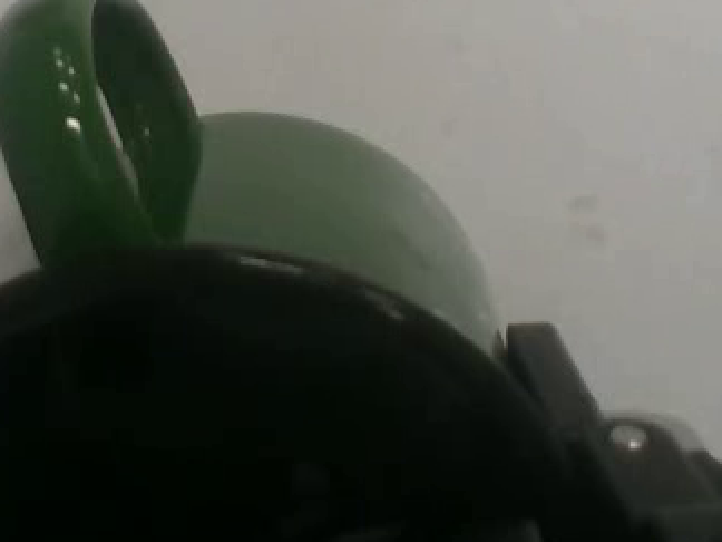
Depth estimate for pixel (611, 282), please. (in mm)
266 millimetres
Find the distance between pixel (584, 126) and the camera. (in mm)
260 millimetres
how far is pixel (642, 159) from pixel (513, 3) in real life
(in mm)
39 millimetres
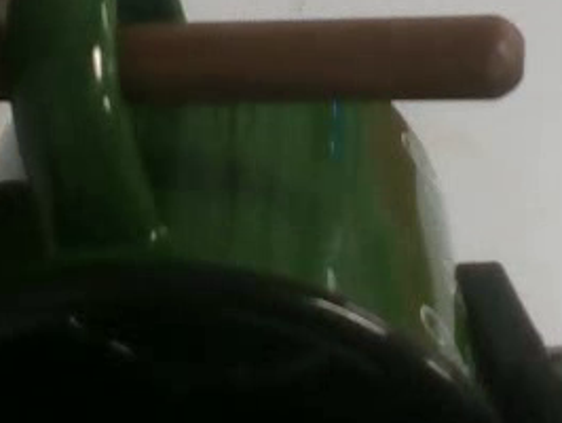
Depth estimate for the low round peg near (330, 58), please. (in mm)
139 millimetres
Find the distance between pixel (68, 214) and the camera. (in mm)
139 millimetres
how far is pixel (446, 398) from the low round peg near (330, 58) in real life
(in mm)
38 millimetres
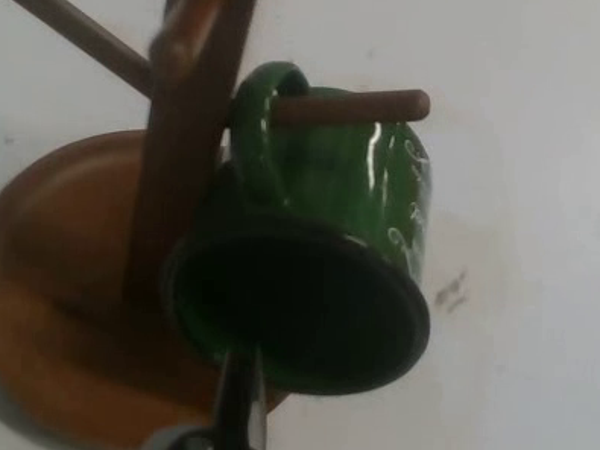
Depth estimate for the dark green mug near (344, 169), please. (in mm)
292 millimetres
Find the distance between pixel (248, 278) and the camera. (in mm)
338 millimetres
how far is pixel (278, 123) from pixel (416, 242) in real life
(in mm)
63 millimetres
